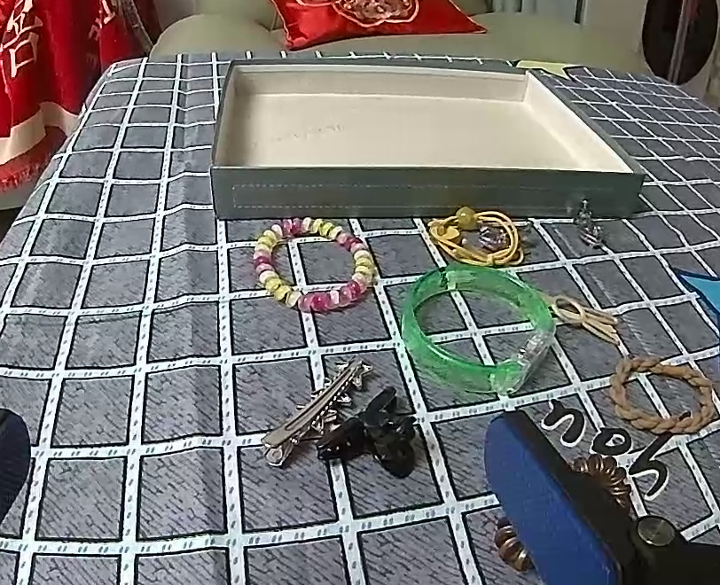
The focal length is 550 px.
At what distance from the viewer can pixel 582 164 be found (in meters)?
0.41

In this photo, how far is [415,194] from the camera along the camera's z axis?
1.048 feet

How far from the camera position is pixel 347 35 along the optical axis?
0.96m

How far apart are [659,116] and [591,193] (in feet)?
1.03

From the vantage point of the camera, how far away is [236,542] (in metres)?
0.17

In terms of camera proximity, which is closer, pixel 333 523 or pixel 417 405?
pixel 333 523

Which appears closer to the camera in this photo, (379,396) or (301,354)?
(379,396)

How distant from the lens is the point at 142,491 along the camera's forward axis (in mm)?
183

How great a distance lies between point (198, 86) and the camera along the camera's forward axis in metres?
0.48

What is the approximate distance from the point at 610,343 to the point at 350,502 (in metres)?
0.16

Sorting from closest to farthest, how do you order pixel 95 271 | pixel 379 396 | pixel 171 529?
pixel 171 529, pixel 379 396, pixel 95 271

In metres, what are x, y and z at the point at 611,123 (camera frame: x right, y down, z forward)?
(0.262, -0.163, 0.498)

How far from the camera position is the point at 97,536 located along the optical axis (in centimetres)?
16.5

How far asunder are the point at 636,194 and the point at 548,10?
1.16m

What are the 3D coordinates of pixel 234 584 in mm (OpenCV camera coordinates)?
(-37, 98, 160)

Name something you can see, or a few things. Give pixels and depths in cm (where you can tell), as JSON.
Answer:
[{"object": "pastel bead bracelet", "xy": [314, 264]}, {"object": "braided tan bracelet", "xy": [662, 395]}, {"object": "green bangle", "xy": [478, 329]}, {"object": "empty grey jewelry tray", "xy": [427, 187], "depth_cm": 31.6}]

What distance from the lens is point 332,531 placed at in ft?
0.59

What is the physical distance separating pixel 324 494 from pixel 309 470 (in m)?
0.01
